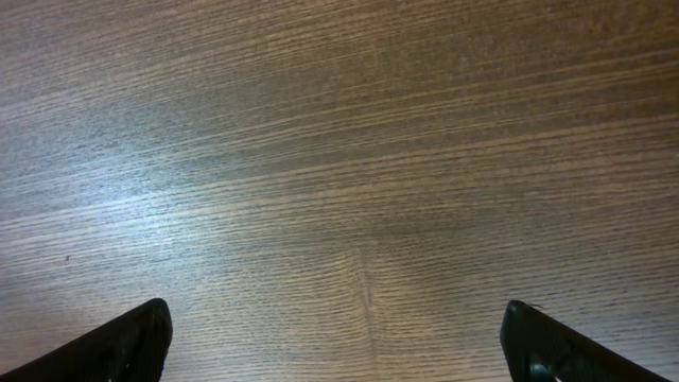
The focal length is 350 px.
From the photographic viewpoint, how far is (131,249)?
192 millimetres

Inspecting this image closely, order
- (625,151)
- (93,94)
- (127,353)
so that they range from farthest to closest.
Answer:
(93,94) → (625,151) → (127,353)

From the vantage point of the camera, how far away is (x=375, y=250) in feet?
0.569

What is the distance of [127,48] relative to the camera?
18.8 centimetres

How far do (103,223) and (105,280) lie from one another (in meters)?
0.033

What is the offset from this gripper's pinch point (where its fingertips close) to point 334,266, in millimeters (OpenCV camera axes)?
(-1, 4, 82)

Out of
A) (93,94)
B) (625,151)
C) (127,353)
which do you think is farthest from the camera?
(93,94)

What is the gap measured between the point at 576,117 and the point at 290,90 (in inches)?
5.43

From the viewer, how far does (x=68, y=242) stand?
0.197 metres

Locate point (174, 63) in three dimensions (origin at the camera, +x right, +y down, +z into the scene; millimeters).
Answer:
(-87, -69, 185)

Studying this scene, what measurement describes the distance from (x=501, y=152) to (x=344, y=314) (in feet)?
0.367

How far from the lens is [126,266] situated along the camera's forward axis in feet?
0.632

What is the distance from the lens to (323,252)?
17.7 cm

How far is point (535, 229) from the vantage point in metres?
0.163

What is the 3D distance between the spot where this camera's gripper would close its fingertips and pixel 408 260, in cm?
8.5

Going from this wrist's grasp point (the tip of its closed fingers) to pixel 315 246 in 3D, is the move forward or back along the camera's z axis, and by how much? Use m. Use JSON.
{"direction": "forward", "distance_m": 0.083}

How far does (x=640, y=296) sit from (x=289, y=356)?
6.76 inches

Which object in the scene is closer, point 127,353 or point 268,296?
point 127,353

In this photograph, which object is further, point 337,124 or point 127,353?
point 337,124

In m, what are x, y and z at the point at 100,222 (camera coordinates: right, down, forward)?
(-0.134, 0.018, 0.194)

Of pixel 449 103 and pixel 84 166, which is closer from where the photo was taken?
pixel 449 103

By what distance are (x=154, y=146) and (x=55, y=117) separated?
0.212ft

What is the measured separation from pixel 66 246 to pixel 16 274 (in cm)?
3.8

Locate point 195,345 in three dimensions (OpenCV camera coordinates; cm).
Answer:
(-7.7, 8.6, 18.8)

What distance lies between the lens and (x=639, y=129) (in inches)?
6.12

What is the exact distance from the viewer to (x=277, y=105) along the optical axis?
0.178 meters

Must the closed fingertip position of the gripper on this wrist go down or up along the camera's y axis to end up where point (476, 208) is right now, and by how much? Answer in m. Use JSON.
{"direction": "up", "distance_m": 0.026}
